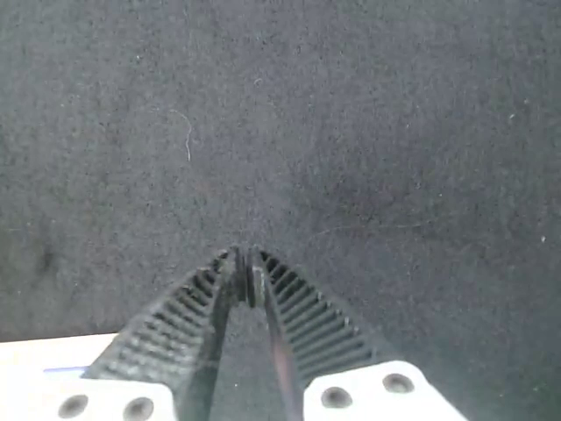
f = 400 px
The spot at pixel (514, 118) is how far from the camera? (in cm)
15.2 centimetres.
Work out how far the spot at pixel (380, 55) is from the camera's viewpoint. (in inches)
6.1 inches.
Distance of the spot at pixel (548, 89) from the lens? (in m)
0.151 metres.
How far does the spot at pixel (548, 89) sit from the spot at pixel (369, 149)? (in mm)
70 millimetres.
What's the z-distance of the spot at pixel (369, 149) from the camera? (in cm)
15.6 centimetres.
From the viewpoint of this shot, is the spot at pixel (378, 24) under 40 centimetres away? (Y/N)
Y.
